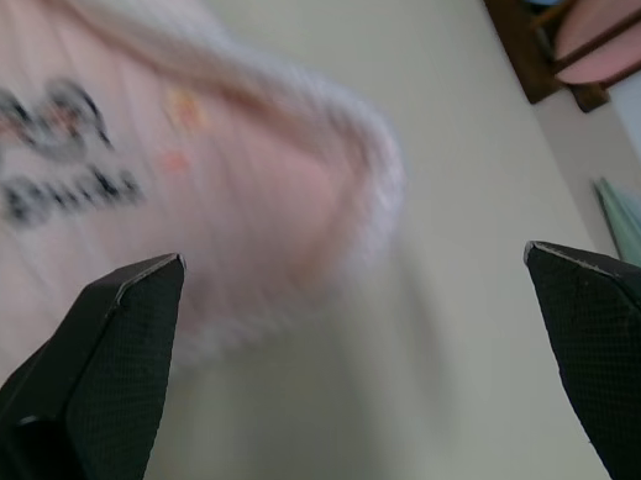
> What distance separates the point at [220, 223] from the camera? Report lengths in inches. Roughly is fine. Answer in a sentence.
The camera is separated from the point at [220, 223] by 6 in.
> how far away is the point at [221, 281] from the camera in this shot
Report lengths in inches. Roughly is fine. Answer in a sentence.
The camera's distance to the point at [221, 281] comes out to 6 in.
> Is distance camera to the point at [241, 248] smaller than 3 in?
No.
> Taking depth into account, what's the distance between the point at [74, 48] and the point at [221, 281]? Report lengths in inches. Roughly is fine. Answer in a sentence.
The straight-line distance between the point at [74, 48] and the point at [221, 281] is 3 in.
